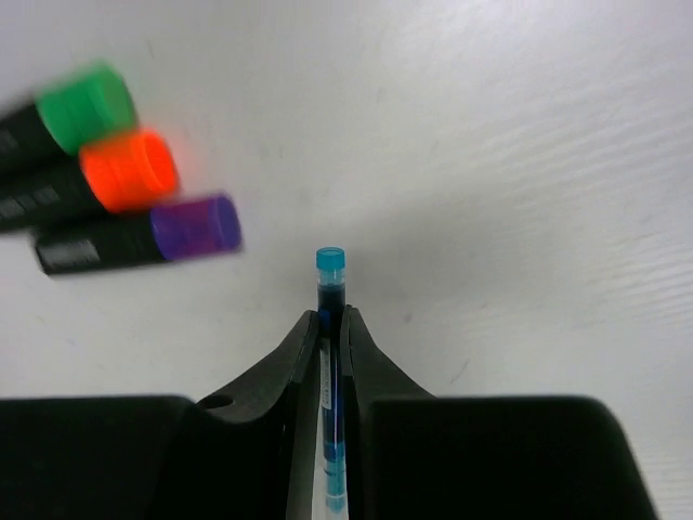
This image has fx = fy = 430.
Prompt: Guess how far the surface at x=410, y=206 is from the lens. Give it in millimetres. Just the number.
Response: 171

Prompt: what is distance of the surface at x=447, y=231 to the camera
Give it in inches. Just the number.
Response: 6.7

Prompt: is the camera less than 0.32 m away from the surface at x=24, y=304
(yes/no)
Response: yes

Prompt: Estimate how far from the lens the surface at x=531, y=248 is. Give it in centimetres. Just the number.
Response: 16.6

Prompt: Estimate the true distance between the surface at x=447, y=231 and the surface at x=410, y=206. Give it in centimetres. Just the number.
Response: 1.8

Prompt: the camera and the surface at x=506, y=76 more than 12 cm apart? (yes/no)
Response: yes

